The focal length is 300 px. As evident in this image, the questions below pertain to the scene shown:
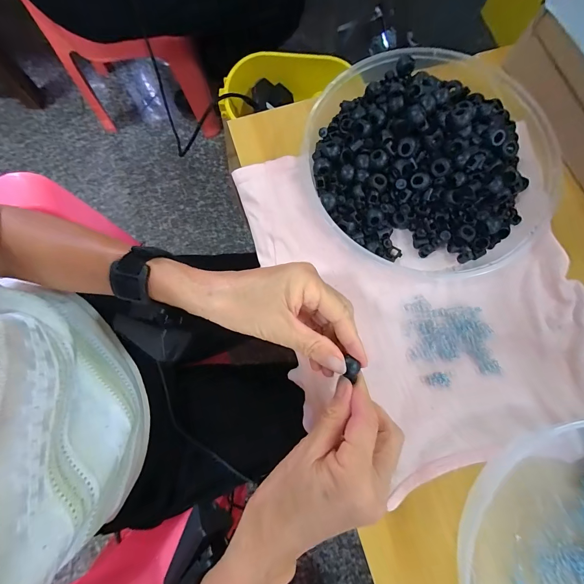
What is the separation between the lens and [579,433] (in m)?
0.262

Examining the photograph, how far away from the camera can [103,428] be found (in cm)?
27.1

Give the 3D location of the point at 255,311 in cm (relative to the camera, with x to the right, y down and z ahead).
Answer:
(-2.6, 1.4, 21.8)

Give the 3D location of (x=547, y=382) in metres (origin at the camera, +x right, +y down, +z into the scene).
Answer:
(0.230, 0.081, 0.275)

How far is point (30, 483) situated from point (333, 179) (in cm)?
33.2

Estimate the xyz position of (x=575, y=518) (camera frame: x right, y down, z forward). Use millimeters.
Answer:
(234, 187, 251)

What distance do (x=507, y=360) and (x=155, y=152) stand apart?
0.991 m

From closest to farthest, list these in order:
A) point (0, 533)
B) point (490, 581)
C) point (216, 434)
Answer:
point (0, 533)
point (490, 581)
point (216, 434)

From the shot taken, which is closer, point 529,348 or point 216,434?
point 529,348

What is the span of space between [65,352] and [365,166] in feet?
1.022

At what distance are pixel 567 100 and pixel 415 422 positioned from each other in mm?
371

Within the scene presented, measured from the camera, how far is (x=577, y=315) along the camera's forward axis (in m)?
0.286

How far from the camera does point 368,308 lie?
291 mm

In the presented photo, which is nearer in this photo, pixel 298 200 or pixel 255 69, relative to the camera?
pixel 298 200

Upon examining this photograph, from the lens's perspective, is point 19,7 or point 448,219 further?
point 19,7

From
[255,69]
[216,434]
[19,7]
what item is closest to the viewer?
[216,434]

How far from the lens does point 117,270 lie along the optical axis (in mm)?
239

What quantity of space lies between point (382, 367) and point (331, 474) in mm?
112

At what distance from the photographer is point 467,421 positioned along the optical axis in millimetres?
267

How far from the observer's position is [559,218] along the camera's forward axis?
1.184 ft

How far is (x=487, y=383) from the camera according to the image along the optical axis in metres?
0.275

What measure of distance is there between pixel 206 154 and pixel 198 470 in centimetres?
83.7

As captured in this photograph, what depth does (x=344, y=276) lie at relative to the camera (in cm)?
29.9
